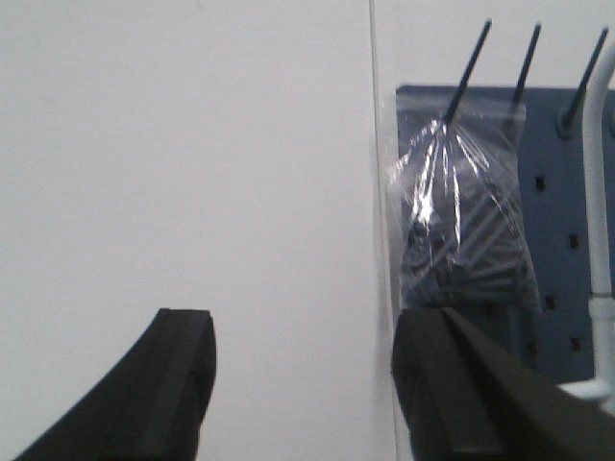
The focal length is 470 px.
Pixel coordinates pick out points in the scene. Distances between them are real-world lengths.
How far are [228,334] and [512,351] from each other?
378 mm

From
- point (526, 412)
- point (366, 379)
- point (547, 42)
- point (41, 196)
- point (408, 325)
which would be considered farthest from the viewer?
point (547, 42)

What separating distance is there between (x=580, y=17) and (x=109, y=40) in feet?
2.199

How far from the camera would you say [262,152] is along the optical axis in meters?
0.615

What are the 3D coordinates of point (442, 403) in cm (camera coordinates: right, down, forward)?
(2.3, 3.3, 8.3)

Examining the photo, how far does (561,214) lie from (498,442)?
677 mm

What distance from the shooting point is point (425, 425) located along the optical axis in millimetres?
88

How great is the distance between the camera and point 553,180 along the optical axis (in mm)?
667

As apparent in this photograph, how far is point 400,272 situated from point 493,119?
250 millimetres

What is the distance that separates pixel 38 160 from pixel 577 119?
0.717m

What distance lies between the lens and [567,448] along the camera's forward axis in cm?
6.4

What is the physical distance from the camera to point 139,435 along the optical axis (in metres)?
0.075

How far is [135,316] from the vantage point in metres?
0.571

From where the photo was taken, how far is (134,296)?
572 mm

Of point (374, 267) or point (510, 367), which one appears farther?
point (374, 267)

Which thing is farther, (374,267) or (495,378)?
(374,267)

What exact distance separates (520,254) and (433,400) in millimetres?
544

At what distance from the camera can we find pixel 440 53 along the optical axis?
0.665 metres

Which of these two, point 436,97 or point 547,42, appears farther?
point 547,42

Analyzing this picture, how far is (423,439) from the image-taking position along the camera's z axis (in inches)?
3.51

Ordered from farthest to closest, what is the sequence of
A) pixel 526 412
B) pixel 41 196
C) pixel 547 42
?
pixel 547 42 → pixel 41 196 → pixel 526 412

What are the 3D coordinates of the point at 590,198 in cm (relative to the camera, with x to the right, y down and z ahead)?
(31.1, -1.9, 52.7)

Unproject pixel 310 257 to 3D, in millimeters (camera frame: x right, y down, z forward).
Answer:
(5, 56, 620)
